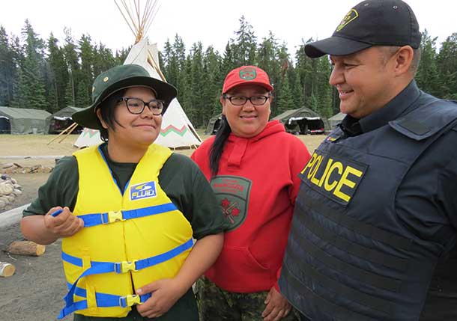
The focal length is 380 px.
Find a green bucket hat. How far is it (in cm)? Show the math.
Location: (120, 83)
Endpoints: (72, 115), (165, 82)
Size in pixels = sqrt((165 - 72)^2 + (115 - 82)^2) = 99 px
Physical size: about 31.2 cm
Depth = focal length * physical size / size in pixels = 380 * 31.2 / 99 = 119.8 cm
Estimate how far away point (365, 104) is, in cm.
108.2
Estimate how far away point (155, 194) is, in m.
1.163
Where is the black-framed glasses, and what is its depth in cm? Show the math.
Location: (245, 99)
Endpoints: (222, 97), (267, 99)
Size in pixels = sqrt((267 - 222)^2 + (99 - 97)^2) = 45 px
Physical size: about 16.7 cm
Depth = focal length * physical size / size in pixels = 380 * 16.7 / 45 = 141.0 cm
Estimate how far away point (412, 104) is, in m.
1.059
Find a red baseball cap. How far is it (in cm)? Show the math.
Location: (246, 78)
Endpoints: (224, 80), (267, 76)
Size in pixels = sqrt((267 - 224)^2 + (80 - 76)^2) = 43 px
Physical size: about 16.0 cm
Depth = focal length * physical size / size in pixels = 380 * 16.0 / 43 = 141.4 cm
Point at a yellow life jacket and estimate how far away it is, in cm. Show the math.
Location: (120, 236)
Endpoints: (101, 316), (152, 144)
Size in pixels = sqrt((152 - 101)^2 + (316 - 144)^2) = 179 px
Physical size: about 53.9 cm
Depth = focal length * physical size / size in pixels = 380 * 53.9 / 179 = 114.4 cm
